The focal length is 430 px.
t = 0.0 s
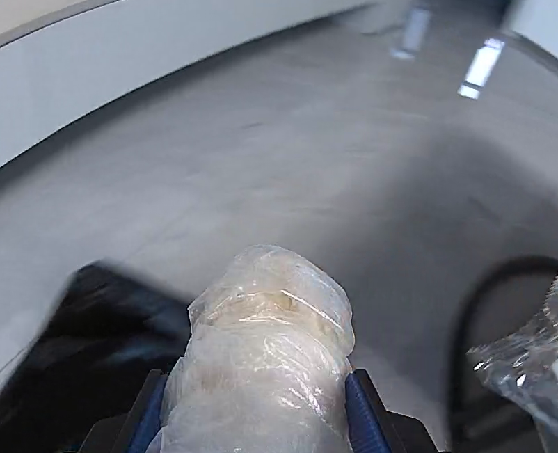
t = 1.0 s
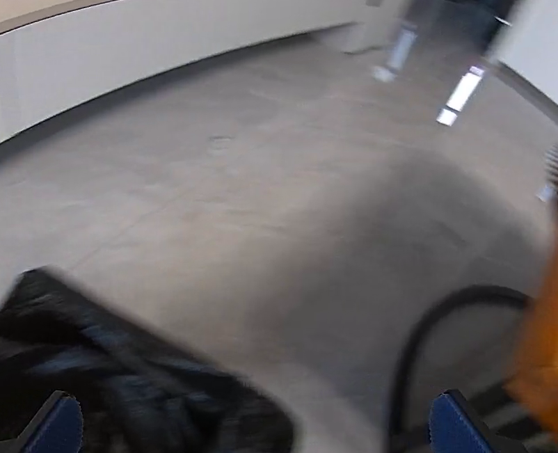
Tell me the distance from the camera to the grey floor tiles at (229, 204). 33.0 inches.
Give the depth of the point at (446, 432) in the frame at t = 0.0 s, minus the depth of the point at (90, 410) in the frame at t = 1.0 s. 5.1 inches.
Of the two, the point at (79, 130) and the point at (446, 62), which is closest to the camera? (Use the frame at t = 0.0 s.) The point at (79, 130).
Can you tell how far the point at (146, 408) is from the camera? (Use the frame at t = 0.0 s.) 3.5 inches.
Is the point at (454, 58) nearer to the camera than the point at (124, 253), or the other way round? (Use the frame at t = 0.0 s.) The point at (124, 253).
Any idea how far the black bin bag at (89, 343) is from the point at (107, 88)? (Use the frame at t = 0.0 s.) 17.7 inches.
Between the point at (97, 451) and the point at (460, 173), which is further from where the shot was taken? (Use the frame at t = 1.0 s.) The point at (460, 173).
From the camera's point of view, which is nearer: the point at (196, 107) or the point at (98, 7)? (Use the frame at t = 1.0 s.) The point at (98, 7).
